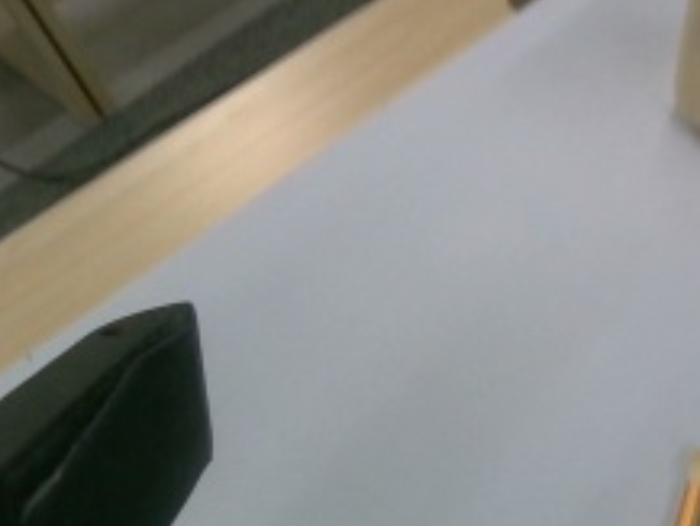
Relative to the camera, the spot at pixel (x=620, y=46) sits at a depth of 36.3 centimetres.
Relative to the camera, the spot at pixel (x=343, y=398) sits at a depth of 27.3 centimetres.
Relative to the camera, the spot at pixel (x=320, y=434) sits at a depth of 26.6 centimetres.
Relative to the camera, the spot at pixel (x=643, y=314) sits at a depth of 26.5 centimetres.
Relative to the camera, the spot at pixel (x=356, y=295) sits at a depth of 30.1 centimetres.
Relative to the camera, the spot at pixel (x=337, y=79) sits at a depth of 42.7 centimetres.
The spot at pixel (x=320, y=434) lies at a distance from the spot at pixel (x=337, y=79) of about 23.6 centimetres.
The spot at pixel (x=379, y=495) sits 24.7 centimetres from the camera.
